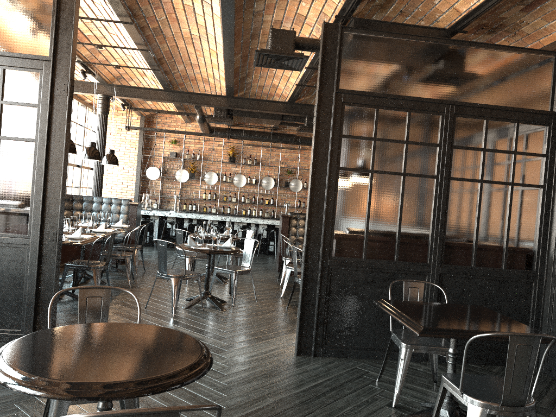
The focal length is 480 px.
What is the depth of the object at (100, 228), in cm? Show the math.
Edges: (92, 231), (106, 222)
Real size ≈ 23.9 cm
Size in the image = sqrt((106 - 92)^2 + (231 - 222)^2) = 17 px
Distance = focal length * real size / size in the image = 480 * 23.9 / 17 = 674.8 cm
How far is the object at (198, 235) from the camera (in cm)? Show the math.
Edges: (197, 225), (198, 243)
Real size ≈ 24.0 cm
Size in the image = sqrt((198 - 197)^2 + (243 - 225)^2) = 18 px
Distance = focal length * real size / size in the image = 480 * 24.0 / 18 = 640.0 cm
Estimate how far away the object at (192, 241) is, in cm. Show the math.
Edges: (189, 235), (201, 245)
Real size ≈ 20.4 cm
Size in the image = sqrt((201 - 189)^2 + (245 - 235)^2) = 16 px
Distance = focal length * real size / size in the image = 480 * 20.4 / 16 = 612.0 cm
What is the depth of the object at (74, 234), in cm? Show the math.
Edges: (65, 237), (82, 227)
Real size ≈ 24.0 cm
Size in the image = sqrt((82 - 65)^2 + (237 - 227)^2) = 20 px
Distance = focal length * real size / size in the image = 480 * 24.0 / 20 = 576.0 cm
